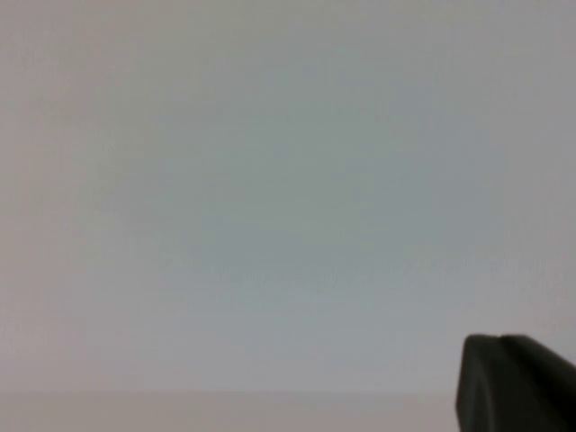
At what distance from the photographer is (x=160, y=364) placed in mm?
708

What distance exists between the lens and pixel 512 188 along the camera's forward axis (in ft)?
2.122

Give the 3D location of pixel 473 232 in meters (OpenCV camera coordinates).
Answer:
(0.234, 0.013, 0.663)

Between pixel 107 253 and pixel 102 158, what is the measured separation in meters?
0.116

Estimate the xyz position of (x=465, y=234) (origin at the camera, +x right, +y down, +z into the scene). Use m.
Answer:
(0.224, 0.015, 0.663)

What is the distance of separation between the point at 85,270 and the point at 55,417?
18.8cm

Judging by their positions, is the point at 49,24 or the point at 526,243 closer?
the point at 49,24

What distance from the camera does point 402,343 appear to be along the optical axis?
2.328 feet

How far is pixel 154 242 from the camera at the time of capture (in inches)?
25.93

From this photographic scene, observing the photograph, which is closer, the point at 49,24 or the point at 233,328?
the point at 49,24

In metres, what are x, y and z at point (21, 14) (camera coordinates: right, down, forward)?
(-0.277, -0.222, 0.585)

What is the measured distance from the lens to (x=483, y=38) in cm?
59.8

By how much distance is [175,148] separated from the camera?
0.627 m

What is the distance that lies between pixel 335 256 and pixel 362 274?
4.2 cm

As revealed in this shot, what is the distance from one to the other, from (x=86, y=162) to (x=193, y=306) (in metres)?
0.216

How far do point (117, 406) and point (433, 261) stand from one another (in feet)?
1.440

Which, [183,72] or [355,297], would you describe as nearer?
[183,72]

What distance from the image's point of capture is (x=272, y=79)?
60.7cm

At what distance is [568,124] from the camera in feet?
2.055

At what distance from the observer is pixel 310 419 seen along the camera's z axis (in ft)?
2.247

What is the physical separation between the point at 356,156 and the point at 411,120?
0.073 meters
